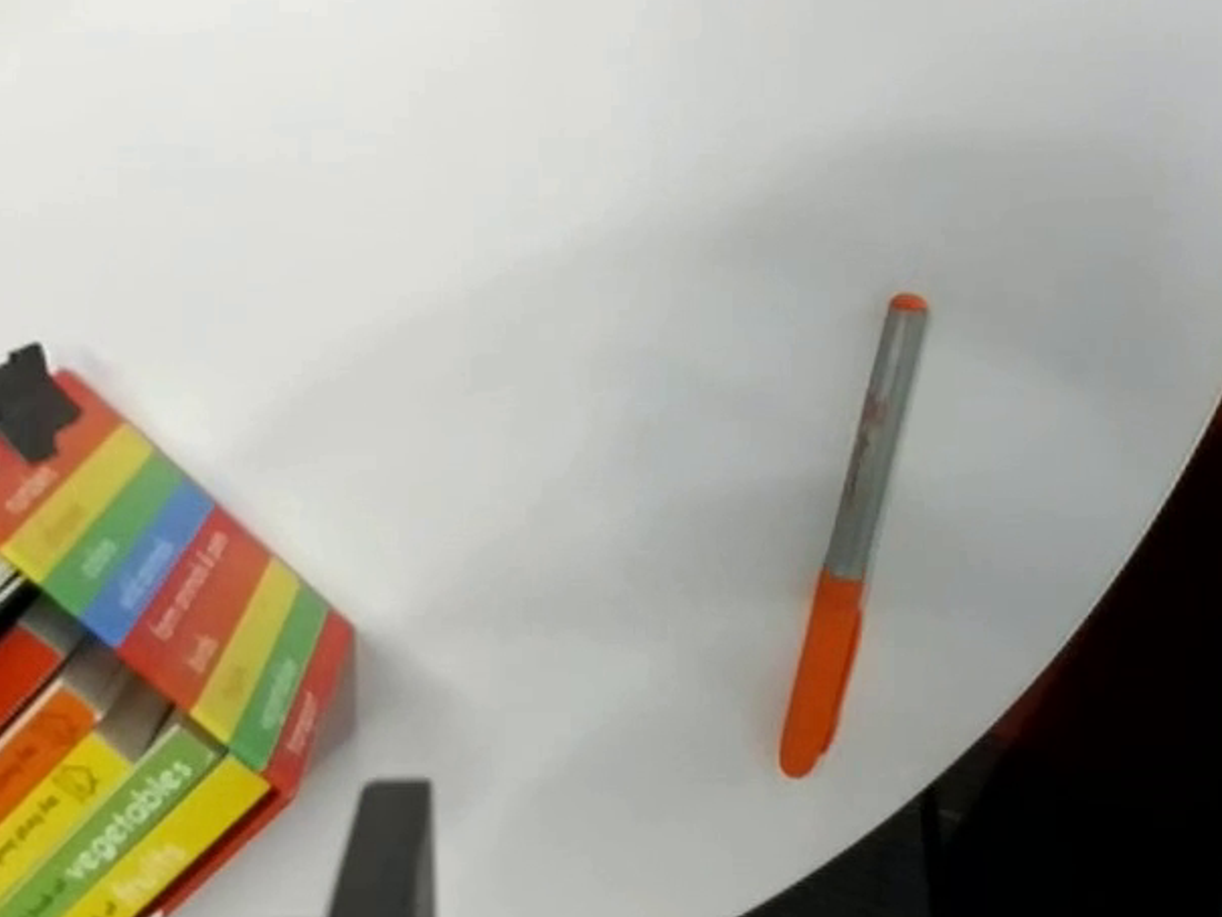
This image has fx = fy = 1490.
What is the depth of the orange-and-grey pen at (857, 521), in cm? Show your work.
True size ≈ 13.8 cm
Edge pixels: (799, 775), (910, 294)
Size in pixels = √((910 − 799)² + (775 − 294)²) = 494 px
Depth = focal length × true size / size in pixels = 1490 × 13.8 / 494 = 41.6 cm
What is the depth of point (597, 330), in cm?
38.4
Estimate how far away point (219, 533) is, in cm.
38.9
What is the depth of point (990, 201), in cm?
37.2
